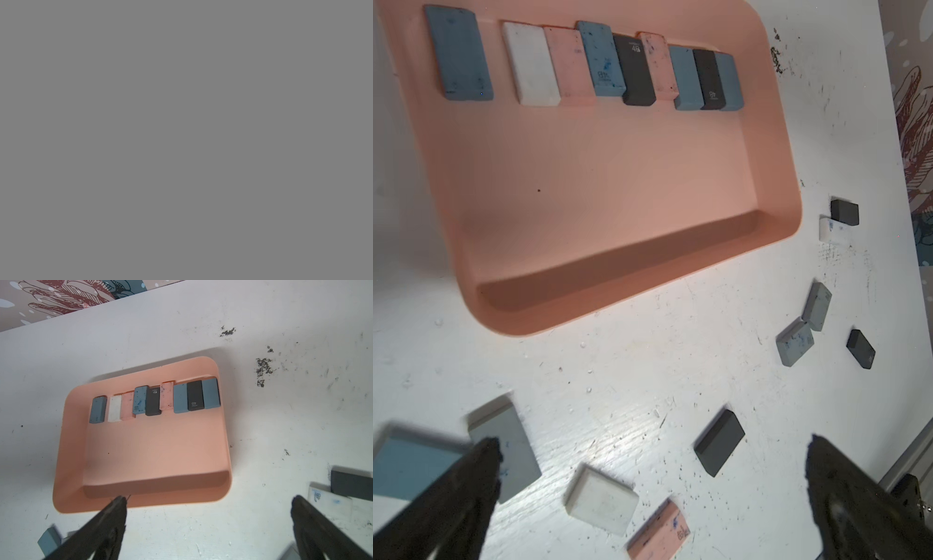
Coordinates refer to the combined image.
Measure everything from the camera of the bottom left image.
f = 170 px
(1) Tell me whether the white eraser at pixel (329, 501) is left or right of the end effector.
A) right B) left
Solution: A
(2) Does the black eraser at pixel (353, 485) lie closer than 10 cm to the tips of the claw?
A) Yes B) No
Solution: B
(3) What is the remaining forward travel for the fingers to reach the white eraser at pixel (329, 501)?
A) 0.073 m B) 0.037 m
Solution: A
